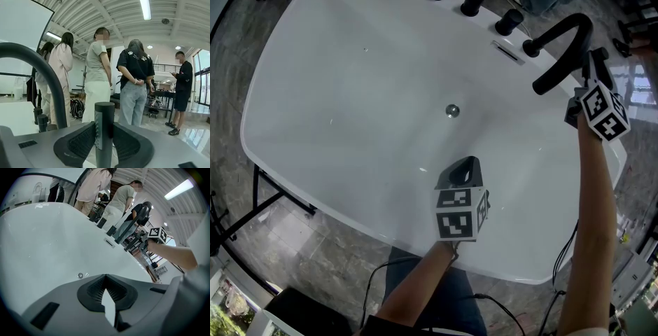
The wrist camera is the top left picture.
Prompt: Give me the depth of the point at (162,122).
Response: 1.367 m.

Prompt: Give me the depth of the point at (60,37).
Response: 2.282 m.

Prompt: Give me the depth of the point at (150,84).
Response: 1.012 m.

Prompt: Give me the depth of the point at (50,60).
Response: 0.710 m.

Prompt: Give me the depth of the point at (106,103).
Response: 0.102 m.

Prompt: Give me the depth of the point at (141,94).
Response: 0.699 m.

